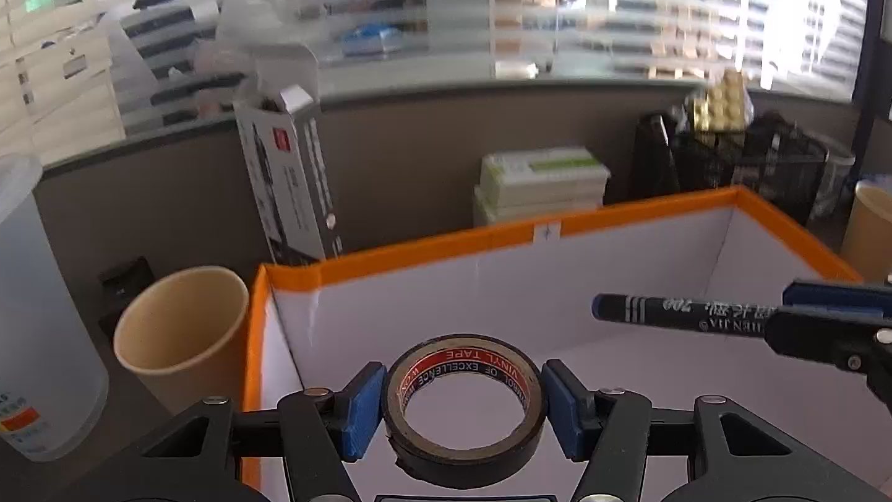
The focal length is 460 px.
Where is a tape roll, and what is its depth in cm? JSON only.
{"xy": [430, 461], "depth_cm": 11.8}
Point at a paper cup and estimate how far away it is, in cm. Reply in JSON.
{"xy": [182, 333], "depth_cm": 22.0}
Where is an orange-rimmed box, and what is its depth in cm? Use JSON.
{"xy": [523, 285], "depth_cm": 24.4}
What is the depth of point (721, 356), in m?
0.277
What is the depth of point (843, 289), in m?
0.130
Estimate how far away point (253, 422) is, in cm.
9.1
